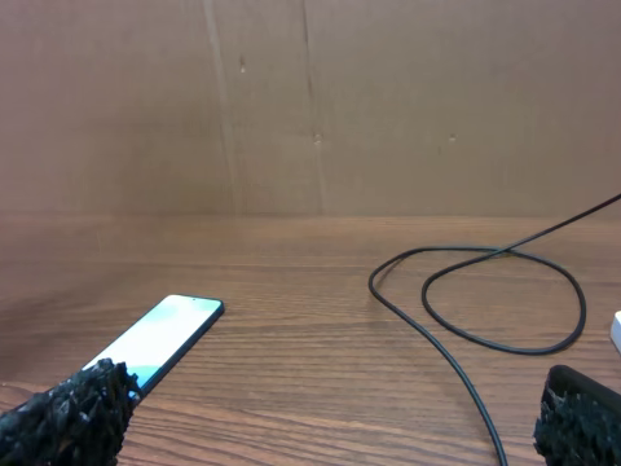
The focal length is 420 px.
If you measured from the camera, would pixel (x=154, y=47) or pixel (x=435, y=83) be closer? pixel (x=435, y=83)
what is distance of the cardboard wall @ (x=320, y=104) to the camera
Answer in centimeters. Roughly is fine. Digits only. 60
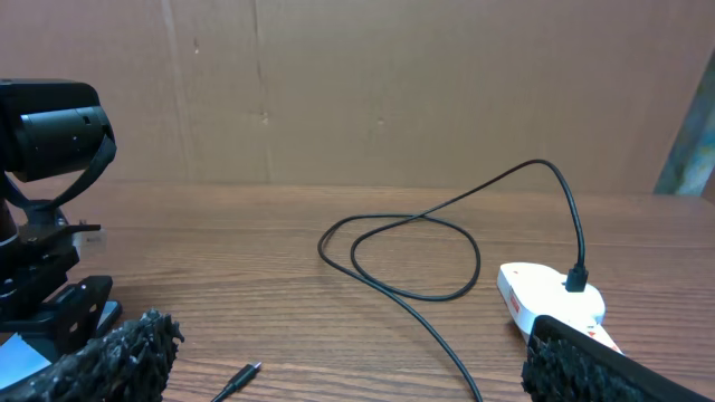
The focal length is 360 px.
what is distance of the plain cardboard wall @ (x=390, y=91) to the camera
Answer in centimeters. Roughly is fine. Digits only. 58
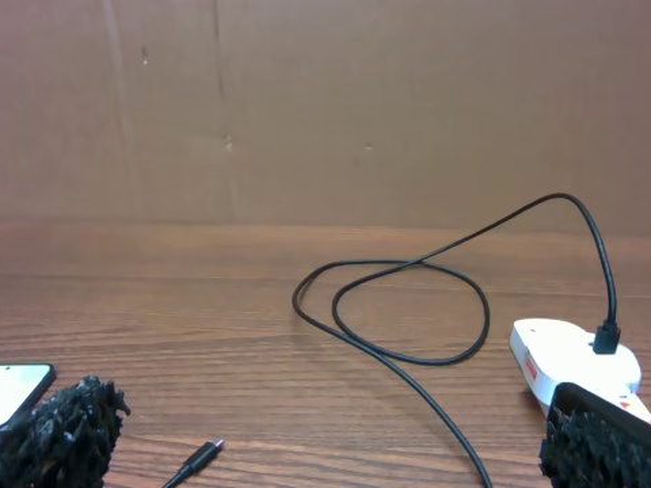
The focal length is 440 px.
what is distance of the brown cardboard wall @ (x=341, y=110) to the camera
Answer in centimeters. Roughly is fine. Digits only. 58
